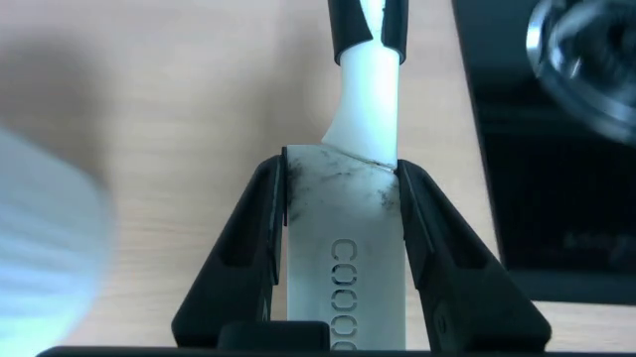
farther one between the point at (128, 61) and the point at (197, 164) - The point at (128, 61)
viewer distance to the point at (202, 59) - 35.5 centimeters
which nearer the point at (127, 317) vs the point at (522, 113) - The point at (127, 317)
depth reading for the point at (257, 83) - 34.5 centimeters
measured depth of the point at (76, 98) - 32.8 centimeters
